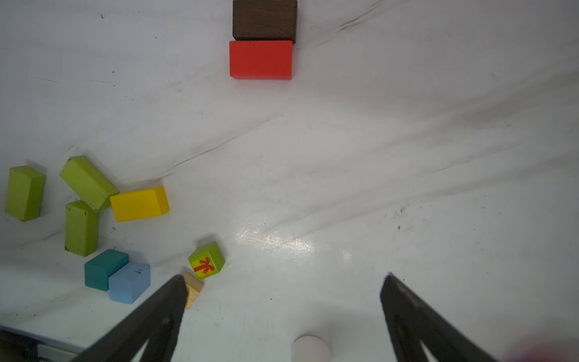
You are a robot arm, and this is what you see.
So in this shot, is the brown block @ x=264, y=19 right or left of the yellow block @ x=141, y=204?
right
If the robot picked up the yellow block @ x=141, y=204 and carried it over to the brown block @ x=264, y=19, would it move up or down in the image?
up
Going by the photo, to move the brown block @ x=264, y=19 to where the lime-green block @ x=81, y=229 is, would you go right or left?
left
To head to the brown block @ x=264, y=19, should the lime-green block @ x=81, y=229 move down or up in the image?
up
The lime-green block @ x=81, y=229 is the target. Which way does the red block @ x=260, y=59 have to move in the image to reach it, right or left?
left
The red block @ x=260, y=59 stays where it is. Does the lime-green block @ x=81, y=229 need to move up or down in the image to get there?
up
